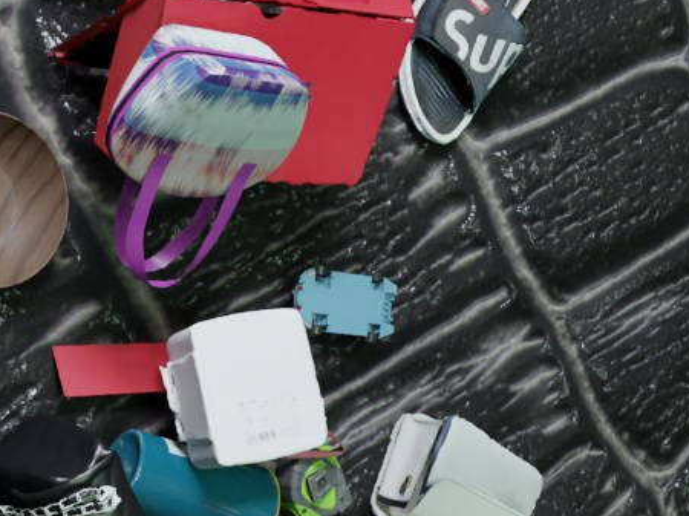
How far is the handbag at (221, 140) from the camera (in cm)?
92.2
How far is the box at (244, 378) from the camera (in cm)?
103.9
